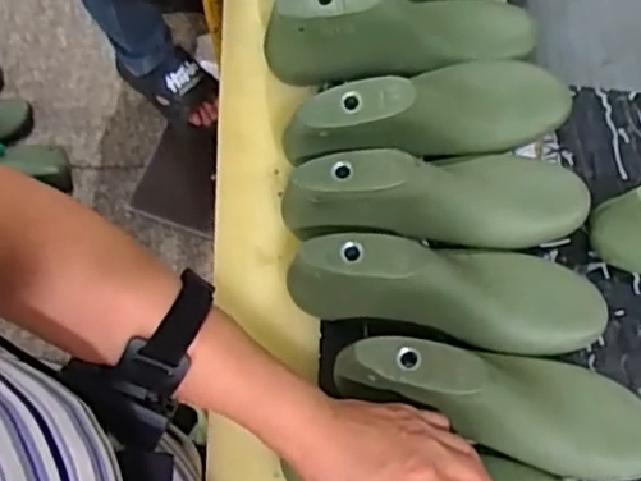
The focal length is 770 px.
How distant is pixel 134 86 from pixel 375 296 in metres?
1.015

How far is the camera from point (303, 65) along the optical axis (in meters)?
0.651

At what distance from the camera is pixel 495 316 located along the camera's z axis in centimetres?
54.8

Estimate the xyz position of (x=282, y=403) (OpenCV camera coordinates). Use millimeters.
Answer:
(-22, 94, 444)

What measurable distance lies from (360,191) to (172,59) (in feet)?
2.975

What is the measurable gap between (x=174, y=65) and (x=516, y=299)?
37.95 inches

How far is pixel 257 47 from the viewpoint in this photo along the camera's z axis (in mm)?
711

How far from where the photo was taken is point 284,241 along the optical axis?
2.113 ft

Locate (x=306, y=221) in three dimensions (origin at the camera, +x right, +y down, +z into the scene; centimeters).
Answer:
(-1.0, -1.4, 58.3)

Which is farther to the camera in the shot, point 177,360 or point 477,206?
point 477,206

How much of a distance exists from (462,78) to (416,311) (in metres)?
0.212

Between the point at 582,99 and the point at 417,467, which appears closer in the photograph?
the point at 417,467

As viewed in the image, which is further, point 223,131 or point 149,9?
point 149,9

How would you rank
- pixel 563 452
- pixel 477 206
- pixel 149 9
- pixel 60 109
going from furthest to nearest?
1. pixel 60 109
2. pixel 149 9
3. pixel 477 206
4. pixel 563 452

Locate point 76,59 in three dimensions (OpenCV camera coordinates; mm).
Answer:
(-460, -340, 1492)

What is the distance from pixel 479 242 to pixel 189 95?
0.903 meters

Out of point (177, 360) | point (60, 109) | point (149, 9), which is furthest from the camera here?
point (60, 109)

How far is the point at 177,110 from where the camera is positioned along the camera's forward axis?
139.6 centimetres

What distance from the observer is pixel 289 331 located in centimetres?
61.4

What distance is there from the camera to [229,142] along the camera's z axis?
663 mm

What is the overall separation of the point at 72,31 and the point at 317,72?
1.007 m

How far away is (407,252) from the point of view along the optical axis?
52.4cm

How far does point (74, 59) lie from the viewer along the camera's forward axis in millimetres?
1491
